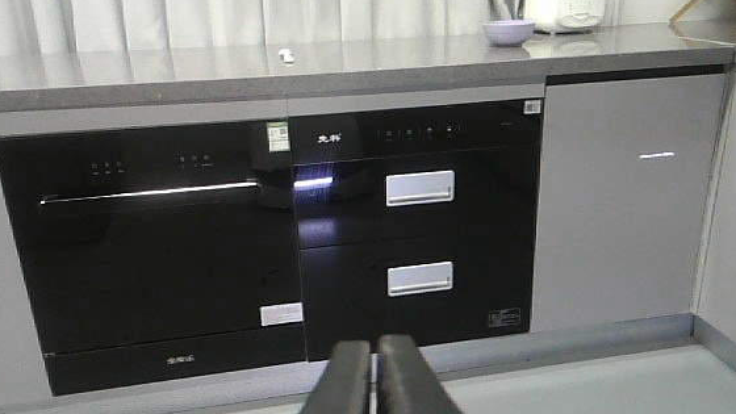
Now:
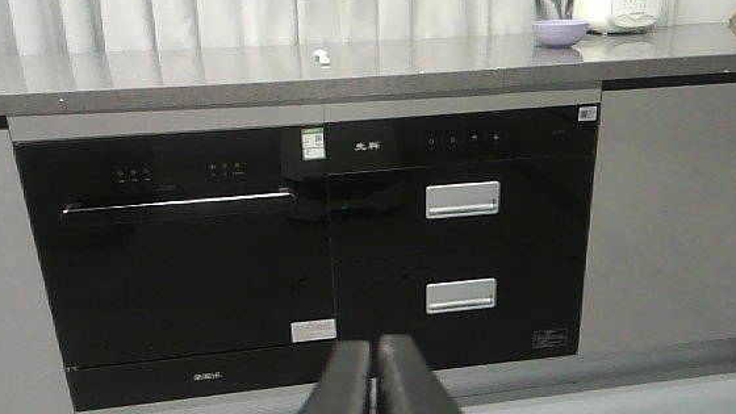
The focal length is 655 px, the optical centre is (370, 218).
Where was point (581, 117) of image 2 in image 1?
[527, 110]
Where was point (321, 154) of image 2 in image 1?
[285, 146]
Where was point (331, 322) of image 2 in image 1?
[298, 306]
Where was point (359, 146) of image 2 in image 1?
[321, 138]
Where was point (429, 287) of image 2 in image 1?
[390, 271]
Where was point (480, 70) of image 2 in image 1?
[433, 66]
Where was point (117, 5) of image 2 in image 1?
[88, 8]
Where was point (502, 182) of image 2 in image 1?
[456, 171]
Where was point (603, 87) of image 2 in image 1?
[547, 82]
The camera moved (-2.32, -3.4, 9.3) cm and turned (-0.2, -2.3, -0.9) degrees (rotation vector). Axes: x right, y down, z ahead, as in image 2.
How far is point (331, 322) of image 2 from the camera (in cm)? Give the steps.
Same point in image 1: (298, 306)
Lens distortion: small
Corrected for the turn = (298, 306) rotated by (0.2, 2.3, 0.9) degrees = (323, 302)
Disparity in y = 302 − 322 = -20 px
Pixels from centre = 302 − 218 = 84 px
Depth = (focal length × move down − pixels from centre × move ahead) ÷ disparity = (655 × (-3.4) − 84 × 9.3) ÷ (-20) = (-2227 − 781.2) ÷ (-20) = -3008.2 ÷ (-20) = 150.4 cm
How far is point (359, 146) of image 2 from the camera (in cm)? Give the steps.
Same point in image 1: (321, 138)
Lens distortion: small
Corrected for the turn = (321, 138) rotated by (0.2, 2.3, 0.9) degrees = (349, 135)
Disparity in y = 135 − 146 = -11 px
Pixels from centre = 135 − 218 = -83 px
Depth = (focal length × move down − pixels from centre × move ahead) ÷ disparity = (655 × (-3.4) − (-83) × 9.3) ÷ (-11) = (-2227 − (-771.9)) ÷ (-11) = -1455.1 ÷ (-11) = 132.3 cm
